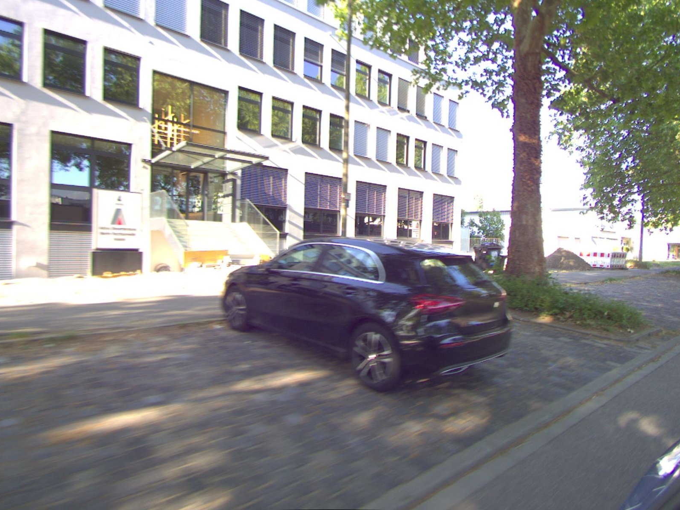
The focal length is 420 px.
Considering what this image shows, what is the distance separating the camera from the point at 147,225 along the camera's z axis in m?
16.3

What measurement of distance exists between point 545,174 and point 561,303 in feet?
8.89

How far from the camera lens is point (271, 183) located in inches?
901

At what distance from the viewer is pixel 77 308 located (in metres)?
6.45

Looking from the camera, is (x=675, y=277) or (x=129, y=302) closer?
(x=129, y=302)

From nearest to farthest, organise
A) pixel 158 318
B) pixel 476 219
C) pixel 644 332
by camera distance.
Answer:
pixel 158 318 < pixel 644 332 < pixel 476 219

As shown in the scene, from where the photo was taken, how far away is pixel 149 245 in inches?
666

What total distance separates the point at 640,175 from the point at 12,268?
86.2 ft

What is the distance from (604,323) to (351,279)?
5.28 meters

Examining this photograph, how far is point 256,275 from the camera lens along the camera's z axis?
18.4ft

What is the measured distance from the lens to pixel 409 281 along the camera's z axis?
13.0ft

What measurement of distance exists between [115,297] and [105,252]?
4.88 metres

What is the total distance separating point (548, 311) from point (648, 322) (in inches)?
76.1

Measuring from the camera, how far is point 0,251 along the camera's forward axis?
13.4m

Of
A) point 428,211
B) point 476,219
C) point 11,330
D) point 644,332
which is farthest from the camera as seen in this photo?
point 476,219

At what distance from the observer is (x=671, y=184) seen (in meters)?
28.5

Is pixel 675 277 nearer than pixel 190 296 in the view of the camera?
No

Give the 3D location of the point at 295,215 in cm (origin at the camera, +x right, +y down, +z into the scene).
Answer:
(-222, -188, 2103)

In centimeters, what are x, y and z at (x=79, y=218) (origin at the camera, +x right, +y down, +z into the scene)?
(-939, -128, 1501)

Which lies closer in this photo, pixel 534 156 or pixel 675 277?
pixel 534 156

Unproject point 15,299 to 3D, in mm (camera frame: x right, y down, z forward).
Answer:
(-5703, 759, 7305)

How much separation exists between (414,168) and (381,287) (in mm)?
23918

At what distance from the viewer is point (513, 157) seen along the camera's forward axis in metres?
9.08
